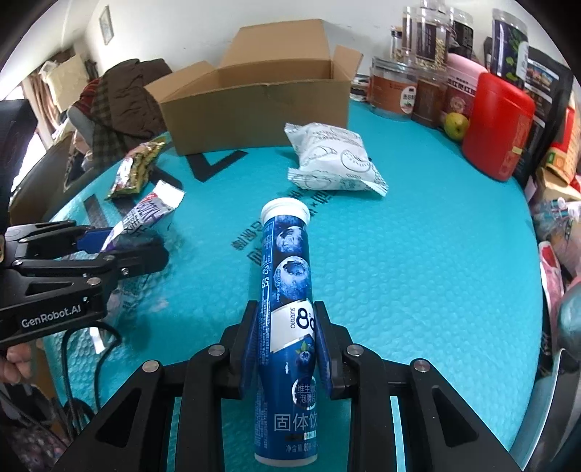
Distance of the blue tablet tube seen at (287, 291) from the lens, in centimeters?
10.3
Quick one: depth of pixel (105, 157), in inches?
21.3
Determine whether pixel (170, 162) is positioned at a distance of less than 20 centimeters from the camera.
no
